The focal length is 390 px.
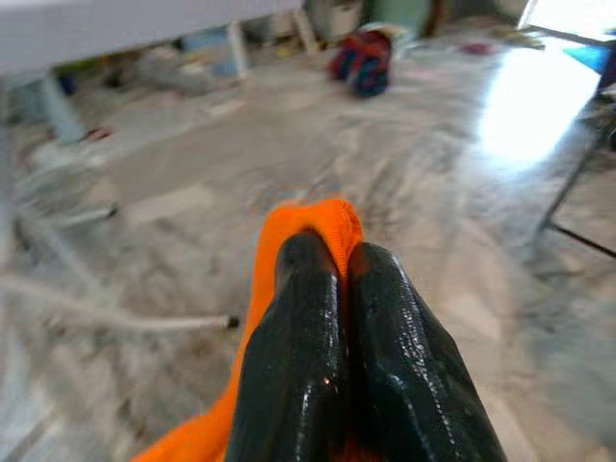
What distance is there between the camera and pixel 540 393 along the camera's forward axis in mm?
864

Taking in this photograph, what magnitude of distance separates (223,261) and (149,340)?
0.272 meters

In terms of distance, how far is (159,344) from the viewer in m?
0.881

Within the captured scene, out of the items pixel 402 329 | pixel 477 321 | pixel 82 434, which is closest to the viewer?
pixel 402 329

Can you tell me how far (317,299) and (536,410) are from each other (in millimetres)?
985

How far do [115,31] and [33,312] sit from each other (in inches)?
33.78

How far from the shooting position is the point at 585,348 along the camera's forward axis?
952mm

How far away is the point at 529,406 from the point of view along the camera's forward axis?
842 mm

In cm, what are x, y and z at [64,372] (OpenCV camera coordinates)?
(-52.9, 30.0, 83.0)

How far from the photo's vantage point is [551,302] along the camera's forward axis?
3.444ft

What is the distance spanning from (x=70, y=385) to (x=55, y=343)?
0.381ft

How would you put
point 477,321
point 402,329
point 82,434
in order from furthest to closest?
point 477,321
point 82,434
point 402,329

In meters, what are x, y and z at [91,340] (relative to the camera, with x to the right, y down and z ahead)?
(-0.498, 0.245, 0.877)

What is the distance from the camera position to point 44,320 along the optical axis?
0.901 m

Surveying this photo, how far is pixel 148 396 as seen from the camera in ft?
2.653

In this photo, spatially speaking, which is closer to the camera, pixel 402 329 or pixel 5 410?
pixel 402 329

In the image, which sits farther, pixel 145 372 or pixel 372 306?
pixel 145 372

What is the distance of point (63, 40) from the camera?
28.7 centimetres

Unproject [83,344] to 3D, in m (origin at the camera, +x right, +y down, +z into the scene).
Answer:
(-0.514, 0.252, 0.871)

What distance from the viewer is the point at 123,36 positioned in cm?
31.7

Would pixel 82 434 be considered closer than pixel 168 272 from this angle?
Yes

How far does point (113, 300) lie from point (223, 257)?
28.9 cm

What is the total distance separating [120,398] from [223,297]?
304 mm
